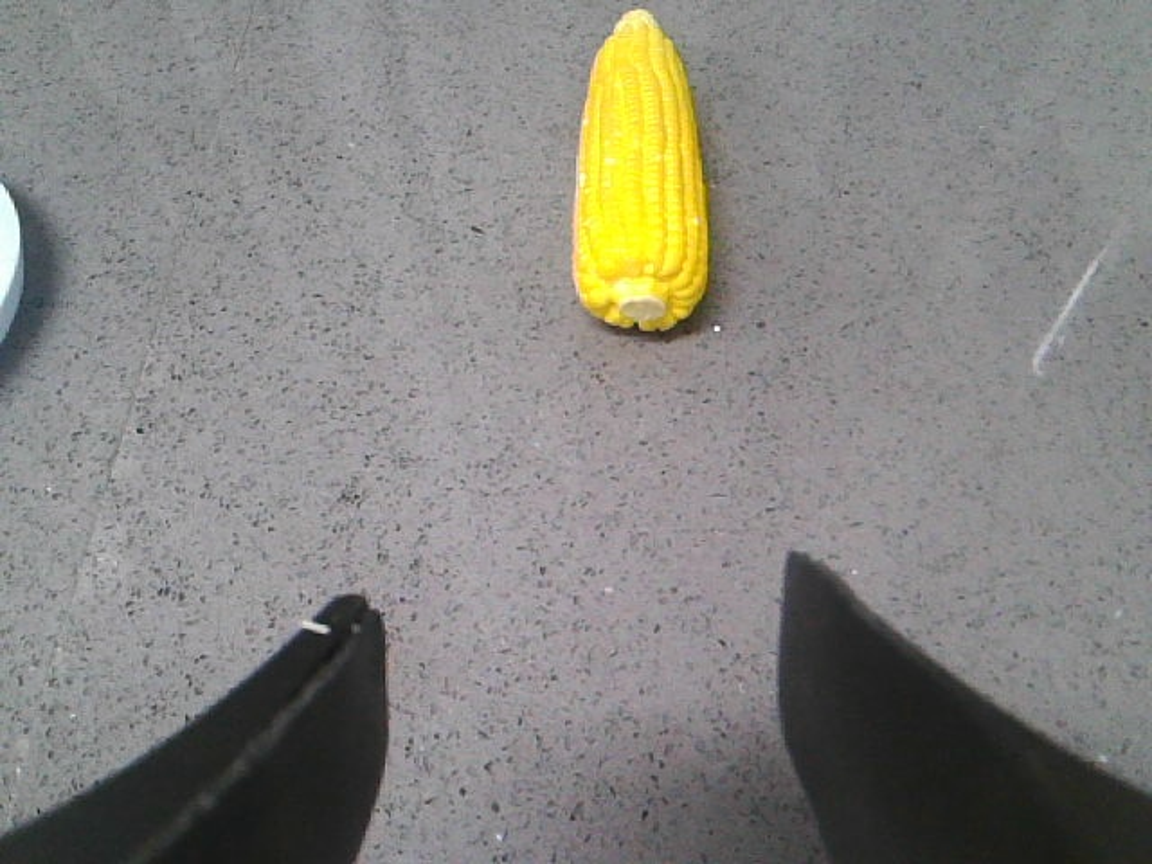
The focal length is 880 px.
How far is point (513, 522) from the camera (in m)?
0.300
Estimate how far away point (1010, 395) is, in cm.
32.9
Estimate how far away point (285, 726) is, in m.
0.082
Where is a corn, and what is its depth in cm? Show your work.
Pixel: (641, 198)
Edge pixels: (578, 170), (701, 170)
Size in the image = 701 - 578 = 123 px
Actual size ≈ 4.8 cm
Distance from the camera = focal length * actual size / size in the image = 880 * 4.8 / 123 = 34.3 cm
